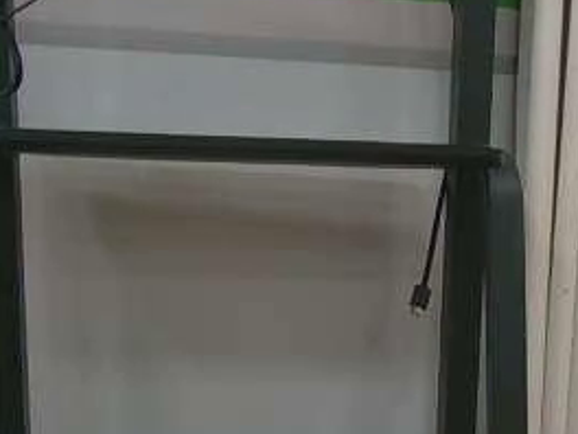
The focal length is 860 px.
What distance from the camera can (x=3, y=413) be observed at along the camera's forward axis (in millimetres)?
943

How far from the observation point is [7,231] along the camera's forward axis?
3.049 ft

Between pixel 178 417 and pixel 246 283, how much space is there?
19.2 cm

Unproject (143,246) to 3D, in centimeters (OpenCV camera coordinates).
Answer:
(-17.4, 3.9, 107.8)

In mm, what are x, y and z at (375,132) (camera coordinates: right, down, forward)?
(113, -107, 1119)

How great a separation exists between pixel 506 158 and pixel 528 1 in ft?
0.82

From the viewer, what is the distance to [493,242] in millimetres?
857

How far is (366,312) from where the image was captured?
1.13 metres

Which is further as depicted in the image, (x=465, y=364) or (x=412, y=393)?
(x=412, y=393)

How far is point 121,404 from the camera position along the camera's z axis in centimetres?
108.3

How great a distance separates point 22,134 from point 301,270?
42.4 cm

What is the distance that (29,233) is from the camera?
41.60 inches

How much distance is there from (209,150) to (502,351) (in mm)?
346

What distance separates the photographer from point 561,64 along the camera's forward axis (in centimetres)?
102.2

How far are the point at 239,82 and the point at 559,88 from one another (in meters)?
0.39

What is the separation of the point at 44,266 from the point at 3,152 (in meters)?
0.23

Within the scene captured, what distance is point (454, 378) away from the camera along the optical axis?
1.02 metres

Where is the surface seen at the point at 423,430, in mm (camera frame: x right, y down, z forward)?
(186, 296, 1153)

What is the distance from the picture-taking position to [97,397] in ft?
3.54

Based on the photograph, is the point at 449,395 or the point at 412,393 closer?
the point at 449,395
